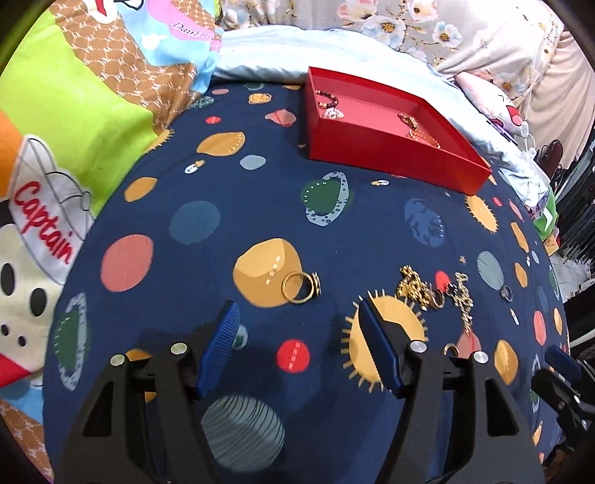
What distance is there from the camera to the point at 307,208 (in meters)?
0.181

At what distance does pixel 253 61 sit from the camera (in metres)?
0.319

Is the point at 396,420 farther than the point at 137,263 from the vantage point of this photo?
No

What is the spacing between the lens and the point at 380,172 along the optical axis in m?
0.225

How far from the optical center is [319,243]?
16.4cm

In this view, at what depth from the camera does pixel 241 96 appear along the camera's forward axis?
11.97 inches

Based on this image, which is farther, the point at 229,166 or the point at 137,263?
the point at 229,166

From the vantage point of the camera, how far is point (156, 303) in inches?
4.75

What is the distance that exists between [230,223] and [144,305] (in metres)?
0.085

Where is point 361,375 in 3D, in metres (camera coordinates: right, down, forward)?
(0.038, 0.080, 0.118)

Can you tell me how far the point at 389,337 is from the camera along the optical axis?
0.082 m

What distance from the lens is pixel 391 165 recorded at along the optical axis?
21.8cm

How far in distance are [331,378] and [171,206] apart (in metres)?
0.169

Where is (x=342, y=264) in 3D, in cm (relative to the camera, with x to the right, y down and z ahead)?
(3.1, 1.6, 15.8)

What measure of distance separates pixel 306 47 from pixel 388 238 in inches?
25.34

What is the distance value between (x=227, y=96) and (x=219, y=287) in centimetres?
31.6

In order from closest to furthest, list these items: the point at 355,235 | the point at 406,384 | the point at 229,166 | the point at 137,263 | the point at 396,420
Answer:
1. the point at 406,384
2. the point at 396,420
3. the point at 137,263
4. the point at 355,235
5. the point at 229,166
